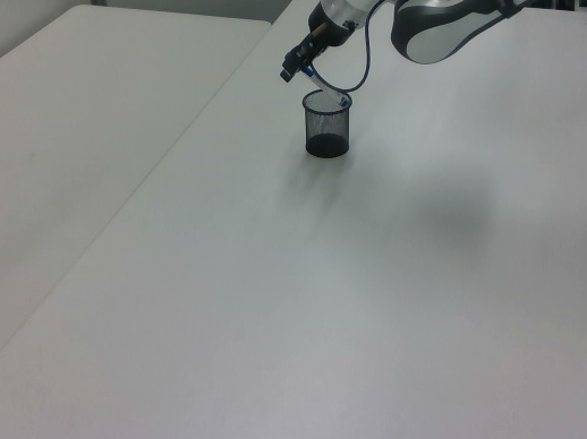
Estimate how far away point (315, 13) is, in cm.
111.0
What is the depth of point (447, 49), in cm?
98.0
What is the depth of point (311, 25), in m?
1.122
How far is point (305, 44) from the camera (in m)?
1.138
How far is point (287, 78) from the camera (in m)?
1.218
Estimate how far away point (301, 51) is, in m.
1.133
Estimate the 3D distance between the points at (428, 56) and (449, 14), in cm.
6.8
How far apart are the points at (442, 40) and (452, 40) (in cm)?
1.5
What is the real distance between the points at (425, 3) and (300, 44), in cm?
25.8
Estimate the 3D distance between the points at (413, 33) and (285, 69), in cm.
29.1
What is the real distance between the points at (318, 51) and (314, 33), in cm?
4.5
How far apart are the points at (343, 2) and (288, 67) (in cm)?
17.0
